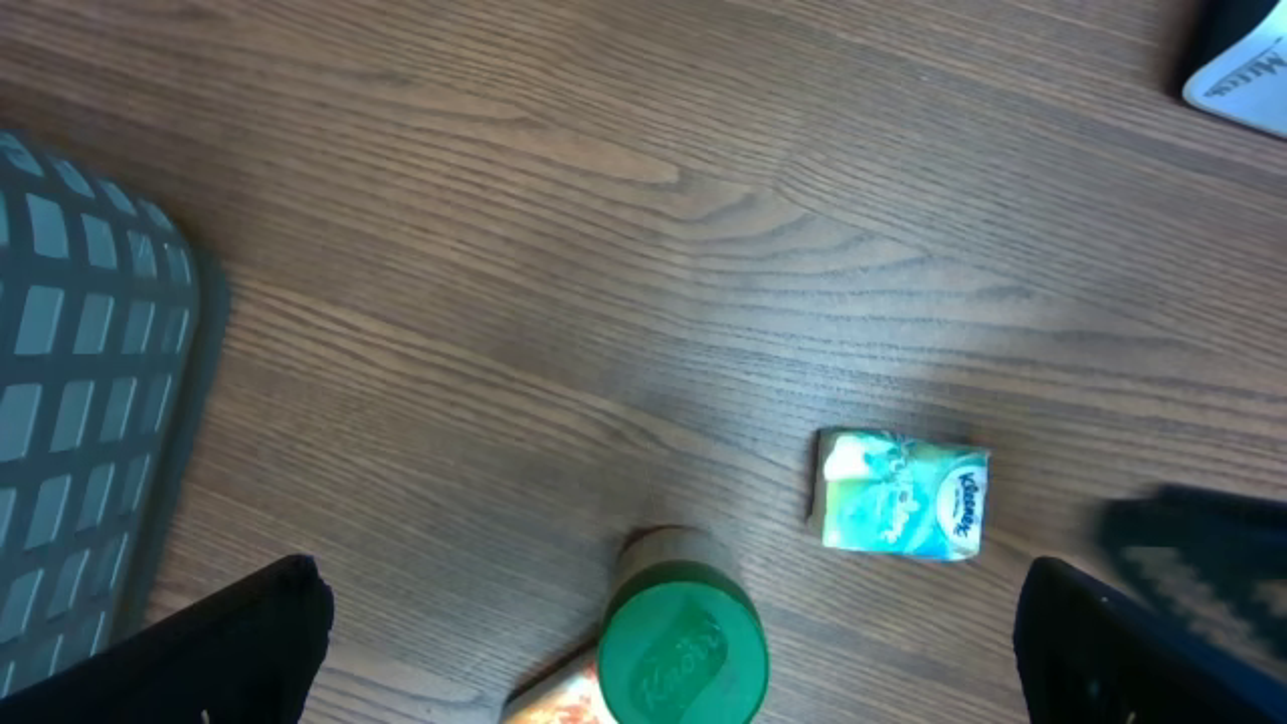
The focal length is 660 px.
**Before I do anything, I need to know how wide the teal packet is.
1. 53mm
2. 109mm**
1

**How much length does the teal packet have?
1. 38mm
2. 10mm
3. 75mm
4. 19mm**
3

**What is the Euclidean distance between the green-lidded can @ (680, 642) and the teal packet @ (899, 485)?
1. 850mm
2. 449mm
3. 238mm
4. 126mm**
4

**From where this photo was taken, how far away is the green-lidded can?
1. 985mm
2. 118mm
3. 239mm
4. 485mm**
3

